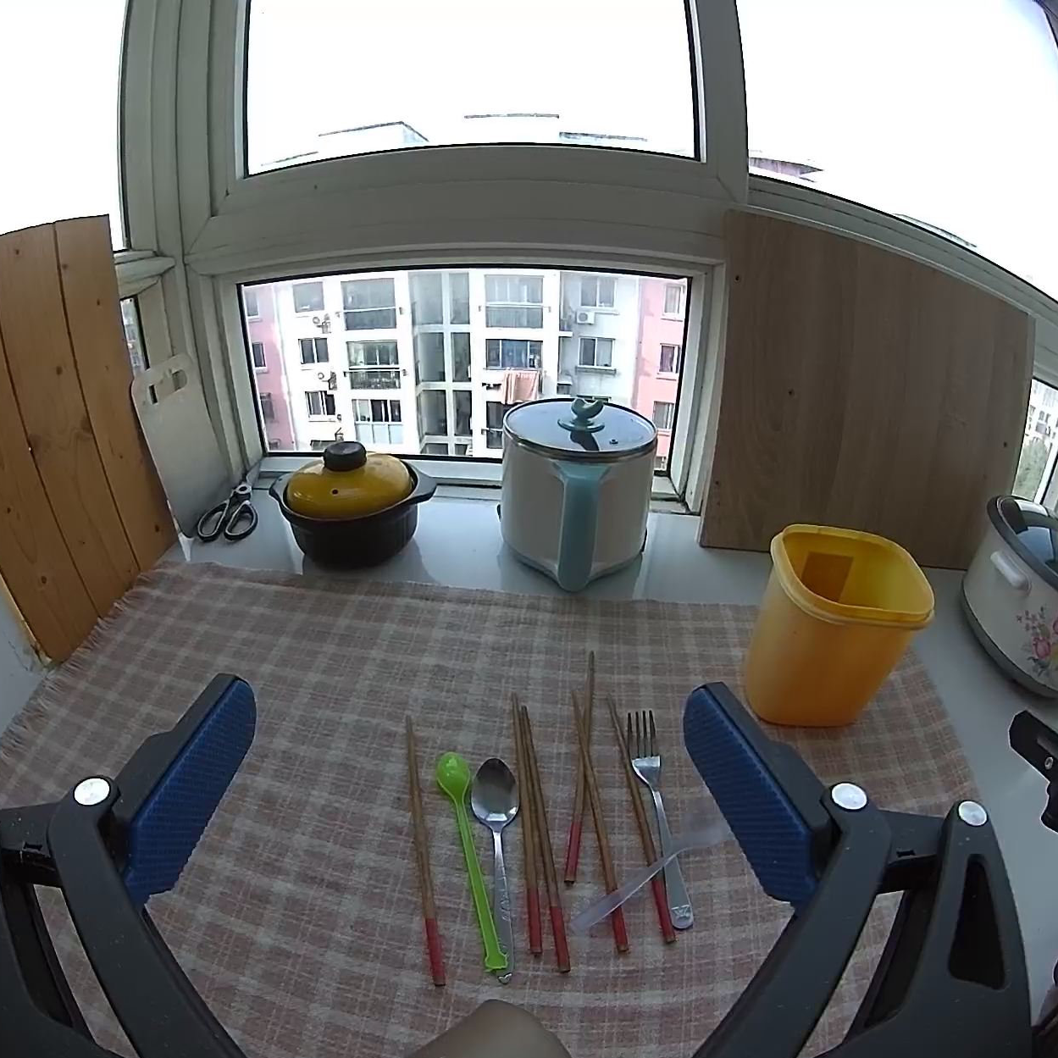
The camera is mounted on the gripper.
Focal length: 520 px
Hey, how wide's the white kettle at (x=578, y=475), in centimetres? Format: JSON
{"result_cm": 15.8}
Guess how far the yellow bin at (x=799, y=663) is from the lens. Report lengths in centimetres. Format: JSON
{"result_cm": 32.7}
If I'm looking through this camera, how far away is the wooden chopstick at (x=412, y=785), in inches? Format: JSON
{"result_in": 13.7}
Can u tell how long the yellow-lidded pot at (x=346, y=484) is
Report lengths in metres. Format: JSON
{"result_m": 0.141}
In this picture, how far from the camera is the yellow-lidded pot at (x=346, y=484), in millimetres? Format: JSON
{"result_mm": 551}
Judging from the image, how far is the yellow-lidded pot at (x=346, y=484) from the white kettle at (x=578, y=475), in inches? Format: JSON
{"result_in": 9.7}
